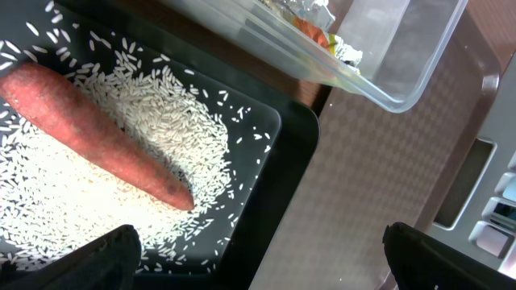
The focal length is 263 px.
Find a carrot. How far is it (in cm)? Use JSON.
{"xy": [96, 138], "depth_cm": 14.2}
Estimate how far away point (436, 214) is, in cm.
41.4
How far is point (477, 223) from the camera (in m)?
0.378
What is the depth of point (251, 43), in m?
0.183
